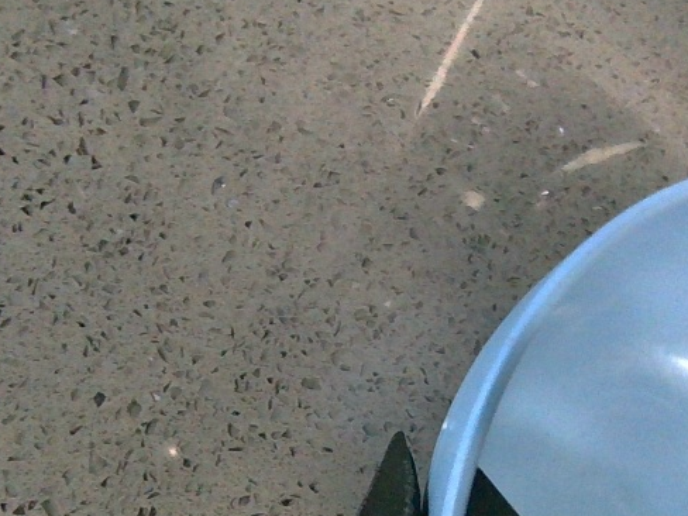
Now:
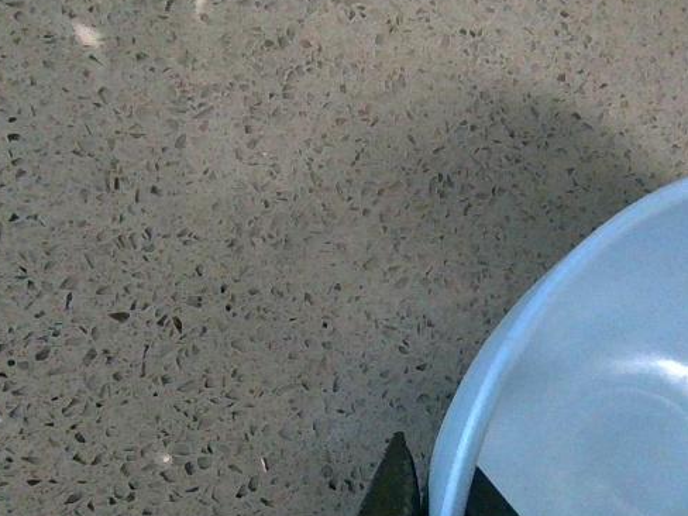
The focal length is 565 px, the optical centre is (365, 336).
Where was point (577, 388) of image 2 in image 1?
moved
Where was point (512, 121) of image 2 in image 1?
out of view
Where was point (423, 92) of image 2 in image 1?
out of view
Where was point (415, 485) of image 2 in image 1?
on the gripper
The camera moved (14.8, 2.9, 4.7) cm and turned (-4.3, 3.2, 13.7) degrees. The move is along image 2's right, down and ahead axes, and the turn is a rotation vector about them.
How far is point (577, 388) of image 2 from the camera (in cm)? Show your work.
Match in image 1: it moved, so can't triangulate
Estimated depth ≈ 12.7 cm
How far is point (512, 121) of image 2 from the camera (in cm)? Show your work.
Match in image 1: out of view, so can't triangulate
Estimated depth ≈ 15.7 cm
